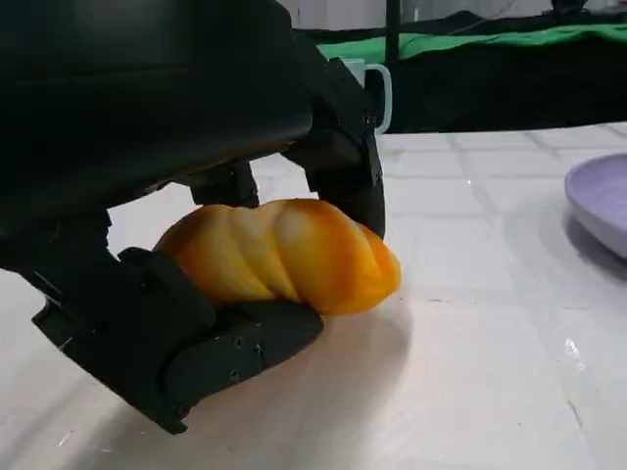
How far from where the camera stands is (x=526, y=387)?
0.141 metres

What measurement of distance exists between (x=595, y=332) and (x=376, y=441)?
0.110 m

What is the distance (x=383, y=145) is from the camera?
1.557 ft

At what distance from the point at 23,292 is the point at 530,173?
398 mm

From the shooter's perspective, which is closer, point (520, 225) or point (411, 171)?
point (520, 225)

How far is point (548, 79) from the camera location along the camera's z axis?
655 millimetres

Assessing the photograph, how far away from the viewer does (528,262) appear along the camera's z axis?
216 mm

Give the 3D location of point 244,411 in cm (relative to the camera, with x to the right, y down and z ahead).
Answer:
(-2.7, 6.4, 14.0)

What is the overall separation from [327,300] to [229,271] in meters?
0.033

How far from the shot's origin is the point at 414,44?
694 millimetres

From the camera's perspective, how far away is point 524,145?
43.5 centimetres

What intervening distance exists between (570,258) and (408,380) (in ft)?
0.451

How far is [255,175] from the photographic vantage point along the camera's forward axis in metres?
0.398

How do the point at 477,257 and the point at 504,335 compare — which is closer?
the point at 504,335

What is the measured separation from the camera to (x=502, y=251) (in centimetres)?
23.1

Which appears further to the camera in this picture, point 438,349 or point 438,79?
point 438,79

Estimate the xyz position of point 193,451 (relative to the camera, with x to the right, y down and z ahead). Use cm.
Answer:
(-4.2, 7.2, 12.7)
